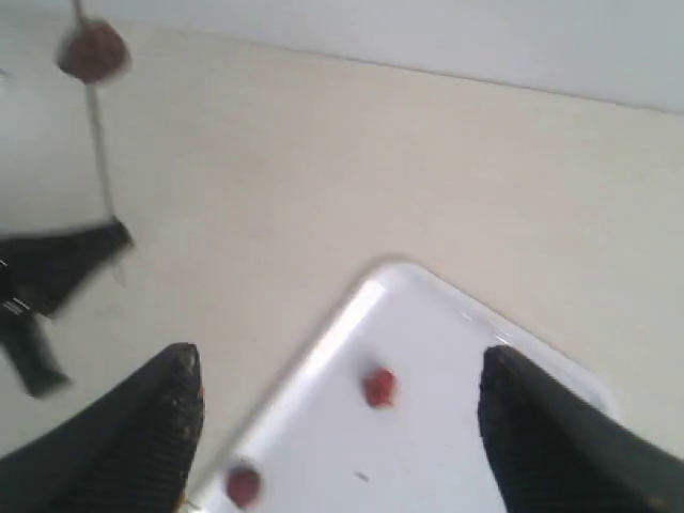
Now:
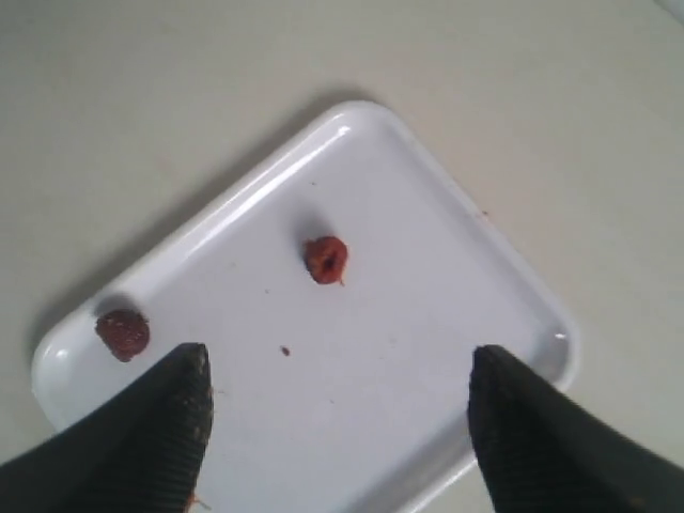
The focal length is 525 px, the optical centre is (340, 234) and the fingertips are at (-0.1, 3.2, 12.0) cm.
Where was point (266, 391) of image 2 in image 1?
out of view
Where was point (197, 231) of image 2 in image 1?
[289, 392]
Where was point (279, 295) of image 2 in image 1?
[350, 428]
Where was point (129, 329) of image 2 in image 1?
[246, 483]
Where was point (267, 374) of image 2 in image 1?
[351, 501]
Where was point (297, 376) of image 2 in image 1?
[371, 497]
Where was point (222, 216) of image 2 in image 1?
[305, 375]
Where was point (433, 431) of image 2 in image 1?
out of view
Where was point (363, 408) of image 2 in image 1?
out of view
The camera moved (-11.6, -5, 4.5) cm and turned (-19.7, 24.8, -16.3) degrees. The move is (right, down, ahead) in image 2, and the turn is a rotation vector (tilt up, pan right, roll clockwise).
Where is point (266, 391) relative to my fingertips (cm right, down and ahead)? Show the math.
Same point in image 1: out of view, so can't triangulate
Depth ≈ 29.8 cm
Right of the camera = (x - centre x) * depth / focal length = (266 - 340) * 29.8 / 525 = -4.2 cm
Down from the camera = (y - centre y) * depth / focal length = (391 - 234) * 29.8 / 525 = 8.9 cm
From the fingertips = (right, down, depth) - fingertips = (-4.2, 8.9, 29.8) - (-0.1, 3.2, 12.0) = (-4.1, 5.7, 17.8) cm
Is that point where the fingertips would close? no
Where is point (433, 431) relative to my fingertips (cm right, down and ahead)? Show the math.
Same point in image 1: out of view, so can't triangulate
Depth ≈ 28.6 cm
Right of the camera = (x - centre x) * depth / focal length = (433 - 340) * 28.6 / 525 = 5.1 cm
Down from the camera = (y - centre y) * depth / focal length = (431 - 234) * 28.6 / 525 = 10.7 cm
From the fingertips = (right, down, depth) - fingertips = (5.1, 10.7, 28.6) - (-0.1, 3.2, 12.0) = (5.2, 7.5, 16.6) cm
Is that point where the fingertips would close? no
